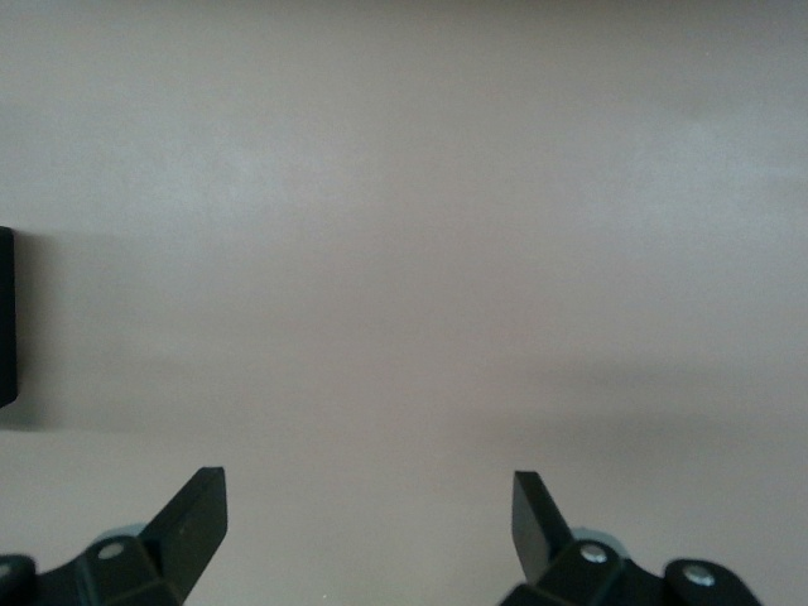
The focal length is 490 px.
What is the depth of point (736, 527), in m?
0.602
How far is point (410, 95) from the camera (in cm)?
56.5
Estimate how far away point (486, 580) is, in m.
0.621
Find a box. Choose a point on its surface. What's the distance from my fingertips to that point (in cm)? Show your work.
Where the fingertips would meet: pixel (375, 482), depth ≈ 16.4 cm
Box: pixel (5, 316), depth ≈ 59.2 cm
Forward = object depth - fingertip depth = 59.2 - 16.4 = 42.8 cm
Right of the fingertips ≈ -48.1 cm
Down from the fingertips ≈ -4.6 cm
Distance = sqrt(forward^2 + right^2 + down^2) = sqrt(42.8^2 + (-48.1)^2 + (-4.6)^2) = 64.5 cm
